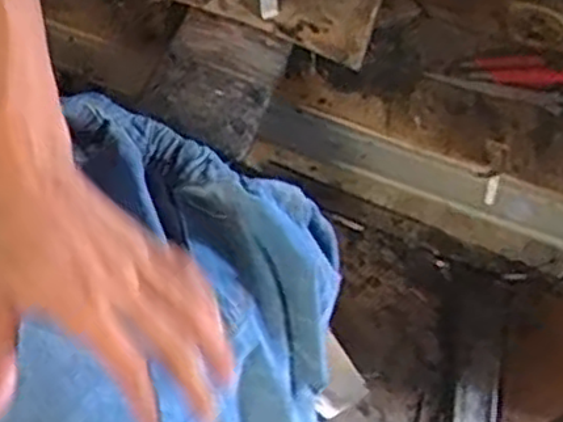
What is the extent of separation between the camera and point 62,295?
0.430 m

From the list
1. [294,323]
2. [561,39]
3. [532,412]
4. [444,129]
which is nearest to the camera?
[294,323]

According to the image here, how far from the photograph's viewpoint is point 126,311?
449 millimetres

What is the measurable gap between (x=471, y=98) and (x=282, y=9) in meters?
0.182

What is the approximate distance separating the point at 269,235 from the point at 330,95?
21.1cm

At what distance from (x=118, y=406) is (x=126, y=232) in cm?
10.3

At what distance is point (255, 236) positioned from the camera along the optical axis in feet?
1.777

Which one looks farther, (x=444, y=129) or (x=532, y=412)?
(x=532, y=412)

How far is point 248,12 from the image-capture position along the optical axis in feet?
2.192

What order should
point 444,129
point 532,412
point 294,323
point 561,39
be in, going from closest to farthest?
point 294,323
point 444,129
point 561,39
point 532,412

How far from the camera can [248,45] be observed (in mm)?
652

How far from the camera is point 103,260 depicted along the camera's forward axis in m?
0.444

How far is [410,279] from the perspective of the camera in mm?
1517

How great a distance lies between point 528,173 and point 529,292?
848 millimetres

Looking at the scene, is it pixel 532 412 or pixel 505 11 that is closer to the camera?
pixel 505 11

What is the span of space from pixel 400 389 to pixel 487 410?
138 mm

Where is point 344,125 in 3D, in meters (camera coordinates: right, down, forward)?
(0.054, -0.075, 0.717)

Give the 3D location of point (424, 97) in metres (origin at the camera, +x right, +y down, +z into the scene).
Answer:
(0.124, -0.101, 0.734)

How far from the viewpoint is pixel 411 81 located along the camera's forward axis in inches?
29.32

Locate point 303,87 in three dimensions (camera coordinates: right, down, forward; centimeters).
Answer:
(1.9, -10.8, 71.1)

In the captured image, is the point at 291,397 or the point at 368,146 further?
the point at 368,146

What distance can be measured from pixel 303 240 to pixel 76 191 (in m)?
0.168

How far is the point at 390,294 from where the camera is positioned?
4.926ft
